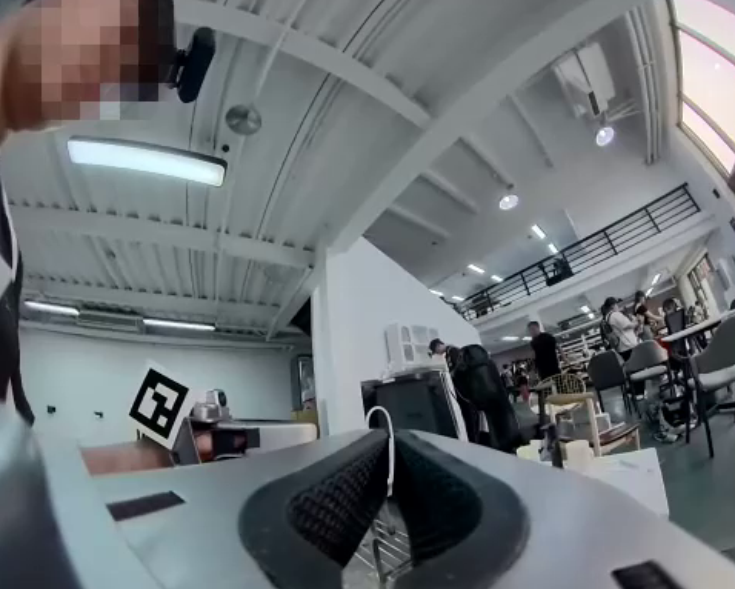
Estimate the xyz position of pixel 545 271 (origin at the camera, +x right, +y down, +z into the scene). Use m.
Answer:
(4.876, -0.734, 5.387)

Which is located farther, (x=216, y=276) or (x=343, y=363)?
(x=216, y=276)

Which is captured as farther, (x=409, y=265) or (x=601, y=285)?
(x=409, y=265)

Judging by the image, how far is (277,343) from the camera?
4661mm

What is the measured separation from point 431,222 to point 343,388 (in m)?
6.308

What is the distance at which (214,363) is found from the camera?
4.069 meters

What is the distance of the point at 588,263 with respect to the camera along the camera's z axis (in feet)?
14.262

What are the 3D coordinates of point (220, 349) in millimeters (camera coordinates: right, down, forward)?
(-2980, 1058, 4254)

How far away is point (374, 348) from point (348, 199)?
2006 mm

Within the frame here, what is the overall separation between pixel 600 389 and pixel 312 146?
366.9 cm

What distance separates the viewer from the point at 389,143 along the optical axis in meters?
1.604

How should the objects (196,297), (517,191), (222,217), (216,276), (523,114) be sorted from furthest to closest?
(517,191)
(523,114)
(196,297)
(216,276)
(222,217)

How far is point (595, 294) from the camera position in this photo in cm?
438.1

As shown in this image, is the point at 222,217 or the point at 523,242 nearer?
the point at 222,217

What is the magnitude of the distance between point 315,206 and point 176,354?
13.299 ft

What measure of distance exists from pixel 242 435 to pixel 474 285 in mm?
8236

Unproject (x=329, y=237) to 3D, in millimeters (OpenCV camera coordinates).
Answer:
(-380, -573, 2323)

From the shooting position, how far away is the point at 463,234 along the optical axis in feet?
23.106

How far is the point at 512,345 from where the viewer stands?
21.137 ft

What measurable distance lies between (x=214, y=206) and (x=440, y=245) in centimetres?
691.8

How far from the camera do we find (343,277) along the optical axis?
7.448ft

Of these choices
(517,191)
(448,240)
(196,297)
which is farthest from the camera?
(448,240)

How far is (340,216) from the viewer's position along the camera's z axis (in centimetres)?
214.8
